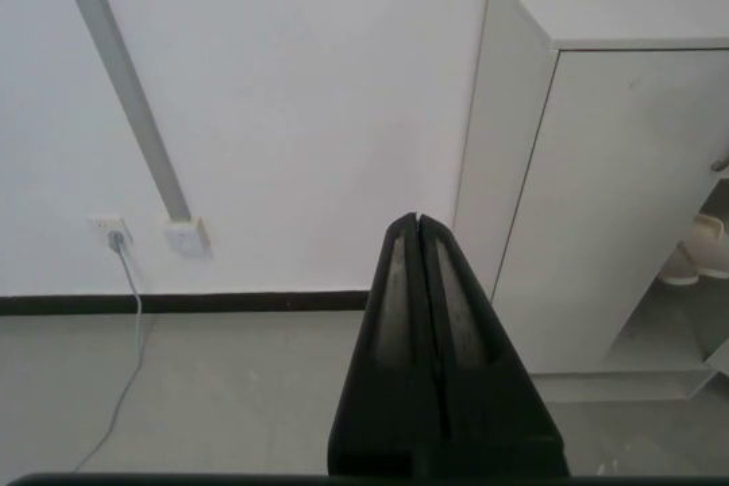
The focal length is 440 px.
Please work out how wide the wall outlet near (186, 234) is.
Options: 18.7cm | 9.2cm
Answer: 9.2cm
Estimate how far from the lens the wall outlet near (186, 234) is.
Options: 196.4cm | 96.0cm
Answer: 96.0cm
